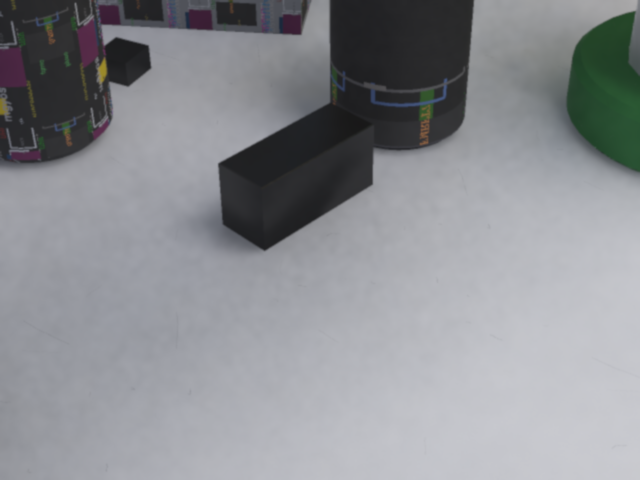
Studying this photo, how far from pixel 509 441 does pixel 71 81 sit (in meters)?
0.29

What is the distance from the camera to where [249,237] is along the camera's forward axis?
0.55 m

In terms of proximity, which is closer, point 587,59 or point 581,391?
point 581,391

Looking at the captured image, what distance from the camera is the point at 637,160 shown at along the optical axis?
23.11 inches

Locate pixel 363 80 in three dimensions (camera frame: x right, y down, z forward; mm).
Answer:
(22, -81, 589)

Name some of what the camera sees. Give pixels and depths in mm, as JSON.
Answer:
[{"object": "block", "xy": [296, 175], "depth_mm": 538}]

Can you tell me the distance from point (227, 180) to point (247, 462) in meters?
0.15

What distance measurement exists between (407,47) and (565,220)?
115 millimetres

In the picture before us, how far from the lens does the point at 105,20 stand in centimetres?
72.4

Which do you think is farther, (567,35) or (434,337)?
(567,35)

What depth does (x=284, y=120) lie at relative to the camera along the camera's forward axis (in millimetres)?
637

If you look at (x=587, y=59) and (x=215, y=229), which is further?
(x=587, y=59)

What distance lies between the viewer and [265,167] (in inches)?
21.10

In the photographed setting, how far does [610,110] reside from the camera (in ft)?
1.92

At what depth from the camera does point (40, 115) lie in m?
0.58

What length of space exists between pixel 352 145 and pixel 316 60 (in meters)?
0.14

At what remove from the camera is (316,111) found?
22.60 inches

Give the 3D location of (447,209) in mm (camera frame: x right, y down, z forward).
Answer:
(63, -15, 571)
